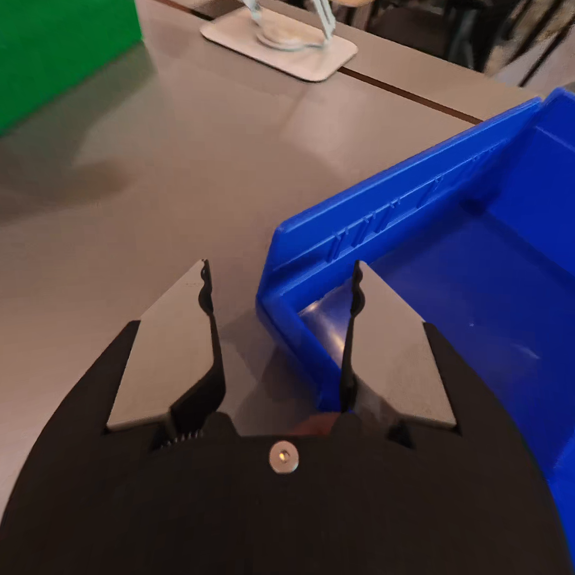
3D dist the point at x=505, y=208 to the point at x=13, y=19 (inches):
20.4
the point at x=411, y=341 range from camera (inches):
3.3
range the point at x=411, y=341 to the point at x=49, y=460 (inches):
3.8
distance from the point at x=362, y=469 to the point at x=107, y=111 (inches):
16.0
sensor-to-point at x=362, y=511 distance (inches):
1.7
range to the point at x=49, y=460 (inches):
2.0
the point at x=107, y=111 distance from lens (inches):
11.3
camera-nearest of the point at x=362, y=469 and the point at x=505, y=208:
point at x=362, y=469
